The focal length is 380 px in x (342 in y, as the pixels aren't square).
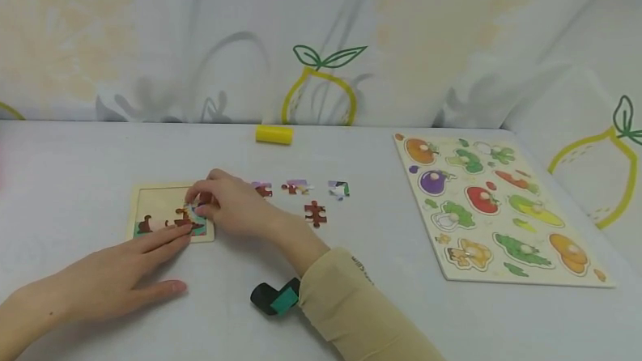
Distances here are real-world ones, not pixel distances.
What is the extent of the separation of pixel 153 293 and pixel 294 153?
0.312 metres

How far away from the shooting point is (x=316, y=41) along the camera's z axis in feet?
1.832

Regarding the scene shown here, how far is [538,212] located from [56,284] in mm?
604

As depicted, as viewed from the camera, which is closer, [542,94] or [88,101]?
[88,101]

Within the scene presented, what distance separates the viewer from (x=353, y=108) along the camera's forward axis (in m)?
0.668

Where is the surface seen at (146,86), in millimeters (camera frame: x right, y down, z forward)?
(-272, -161, 551)

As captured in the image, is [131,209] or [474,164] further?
[474,164]

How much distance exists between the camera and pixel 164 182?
0.515m

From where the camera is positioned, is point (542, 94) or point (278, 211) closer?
point (278, 211)

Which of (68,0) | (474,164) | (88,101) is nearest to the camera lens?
(68,0)

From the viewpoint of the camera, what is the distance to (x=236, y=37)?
1.716 feet

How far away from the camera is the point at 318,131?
66.0cm

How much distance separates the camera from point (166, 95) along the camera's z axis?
1.878ft

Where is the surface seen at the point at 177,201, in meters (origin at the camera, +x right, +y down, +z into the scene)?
(-0.194, 0.032, 0.501)

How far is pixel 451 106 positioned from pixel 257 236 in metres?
0.457

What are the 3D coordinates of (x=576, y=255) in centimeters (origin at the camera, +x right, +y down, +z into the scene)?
(32.2, 10.3, 55.1)

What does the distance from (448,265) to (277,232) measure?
0.748 ft

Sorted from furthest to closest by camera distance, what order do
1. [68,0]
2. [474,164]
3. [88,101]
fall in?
[474,164], [88,101], [68,0]

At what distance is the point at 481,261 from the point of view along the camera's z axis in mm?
522

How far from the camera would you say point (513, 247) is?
545mm

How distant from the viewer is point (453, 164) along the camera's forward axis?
641 millimetres

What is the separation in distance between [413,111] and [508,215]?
238mm

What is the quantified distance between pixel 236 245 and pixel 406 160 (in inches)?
12.18
